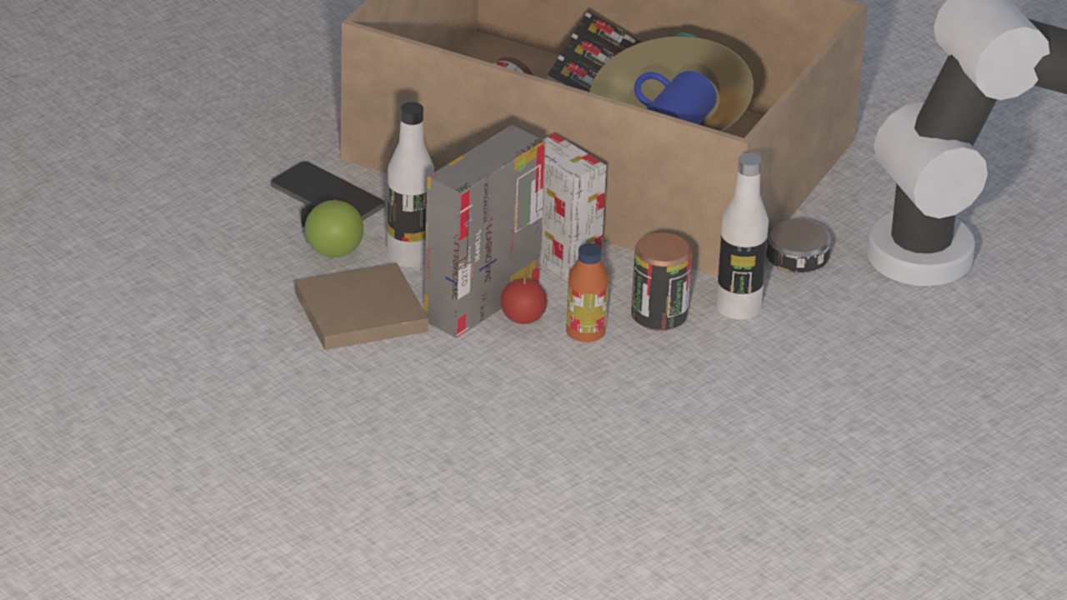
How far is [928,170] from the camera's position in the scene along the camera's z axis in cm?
518.3

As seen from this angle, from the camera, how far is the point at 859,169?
5.52 metres

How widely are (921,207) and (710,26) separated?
520mm

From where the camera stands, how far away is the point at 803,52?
553.1cm

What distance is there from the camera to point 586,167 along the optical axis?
520.1cm

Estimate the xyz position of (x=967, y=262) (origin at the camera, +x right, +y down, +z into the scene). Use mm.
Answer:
(577, -49, 5301)

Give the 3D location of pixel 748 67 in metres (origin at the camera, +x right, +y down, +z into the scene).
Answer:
(0.301, -0.327, 5.587)

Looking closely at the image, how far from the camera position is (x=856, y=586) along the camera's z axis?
4.77 m

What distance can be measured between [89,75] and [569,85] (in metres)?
0.71

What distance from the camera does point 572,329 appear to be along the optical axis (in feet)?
16.93

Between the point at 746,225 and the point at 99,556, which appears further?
the point at 746,225

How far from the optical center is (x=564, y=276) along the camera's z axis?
527.1 cm

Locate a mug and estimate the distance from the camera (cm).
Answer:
(680, 96), 529.2 cm

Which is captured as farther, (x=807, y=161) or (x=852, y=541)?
(x=807, y=161)

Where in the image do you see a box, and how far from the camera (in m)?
(569, 204), 5.203 m

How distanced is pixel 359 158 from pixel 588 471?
0.74 m

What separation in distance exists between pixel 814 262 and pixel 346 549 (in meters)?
0.85

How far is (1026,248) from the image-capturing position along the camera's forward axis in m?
5.37
